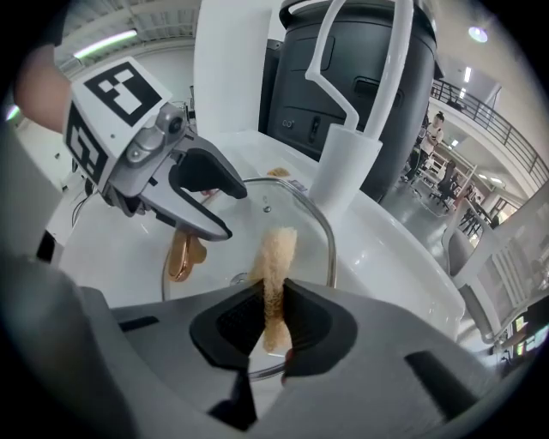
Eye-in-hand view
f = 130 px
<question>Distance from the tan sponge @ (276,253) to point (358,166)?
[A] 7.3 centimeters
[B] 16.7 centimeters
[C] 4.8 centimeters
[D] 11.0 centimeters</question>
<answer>[D]</answer>
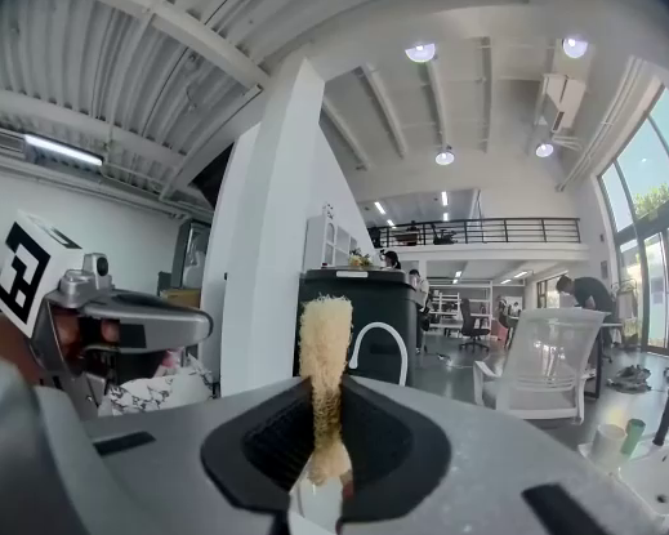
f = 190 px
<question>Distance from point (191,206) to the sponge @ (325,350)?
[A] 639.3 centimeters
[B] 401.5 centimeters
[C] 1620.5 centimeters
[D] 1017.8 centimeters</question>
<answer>[B]</answer>
